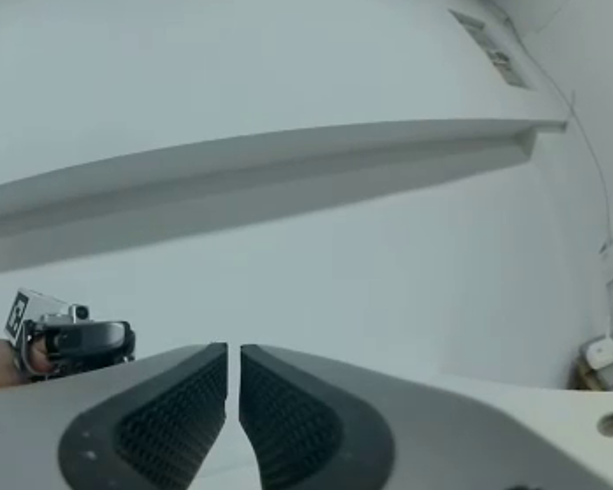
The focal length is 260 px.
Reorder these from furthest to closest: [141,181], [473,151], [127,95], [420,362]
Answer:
[473,151] > [420,362] > [141,181] > [127,95]

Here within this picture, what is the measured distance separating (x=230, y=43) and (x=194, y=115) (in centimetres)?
28.8

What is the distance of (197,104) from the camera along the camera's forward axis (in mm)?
516

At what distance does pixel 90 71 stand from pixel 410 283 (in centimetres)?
105.9

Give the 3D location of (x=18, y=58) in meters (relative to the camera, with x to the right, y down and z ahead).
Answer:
(-0.773, -0.527, 0.355)

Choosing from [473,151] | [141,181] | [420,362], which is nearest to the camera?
[141,181]

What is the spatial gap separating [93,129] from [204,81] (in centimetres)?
28.8

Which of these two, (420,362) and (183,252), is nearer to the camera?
(183,252)

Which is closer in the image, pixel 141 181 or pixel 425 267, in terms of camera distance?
pixel 141 181

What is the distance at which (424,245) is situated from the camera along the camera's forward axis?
2.839ft

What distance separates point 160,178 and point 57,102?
328mm

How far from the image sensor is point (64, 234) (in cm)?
49.0

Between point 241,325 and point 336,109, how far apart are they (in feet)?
1.913

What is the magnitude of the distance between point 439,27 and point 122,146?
147.1cm

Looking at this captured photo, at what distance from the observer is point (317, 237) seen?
0.736 metres

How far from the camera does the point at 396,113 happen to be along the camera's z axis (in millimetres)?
722

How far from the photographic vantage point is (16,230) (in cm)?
43.4

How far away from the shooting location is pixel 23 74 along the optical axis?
360mm

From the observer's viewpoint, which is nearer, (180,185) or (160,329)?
(160,329)

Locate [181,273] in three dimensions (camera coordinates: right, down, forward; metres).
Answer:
(-0.291, 0.072, 0.587)

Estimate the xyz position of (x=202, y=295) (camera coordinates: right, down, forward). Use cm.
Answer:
(-23.8, 12.5, 59.4)

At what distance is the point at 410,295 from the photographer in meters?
0.801

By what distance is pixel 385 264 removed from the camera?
2.604 feet
